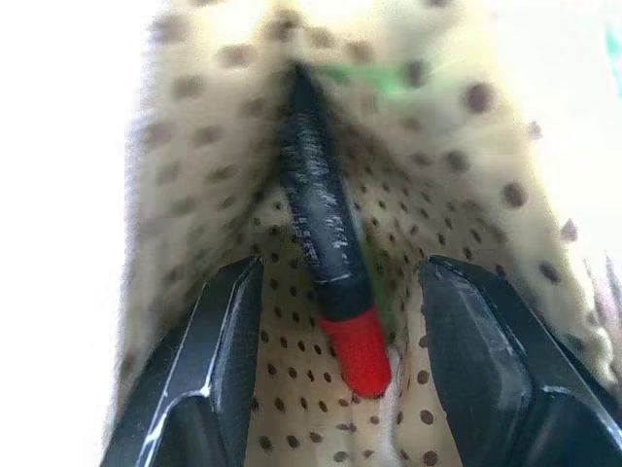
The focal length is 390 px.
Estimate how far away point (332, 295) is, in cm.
10.3
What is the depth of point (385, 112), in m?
0.068
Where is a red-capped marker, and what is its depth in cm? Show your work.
Pixel: (326, 248)
Opposite edges: (302, 241), (354, 227)
Size in the image = √((354 - 302)² + (241 - 227)²) = 54 px
Actual size ≈ 1.4 cm
Distance = focal length · actual size / size in the image = 390 · 1.4 / 54 = 10.1 cm
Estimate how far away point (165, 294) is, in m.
0.071
